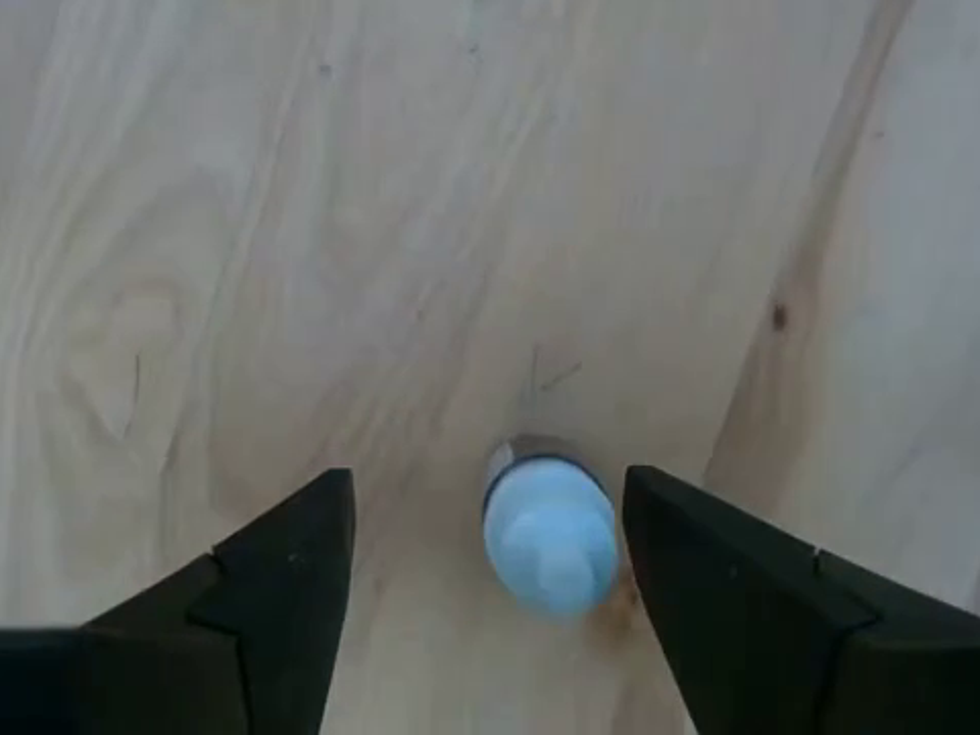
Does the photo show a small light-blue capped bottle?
Yes
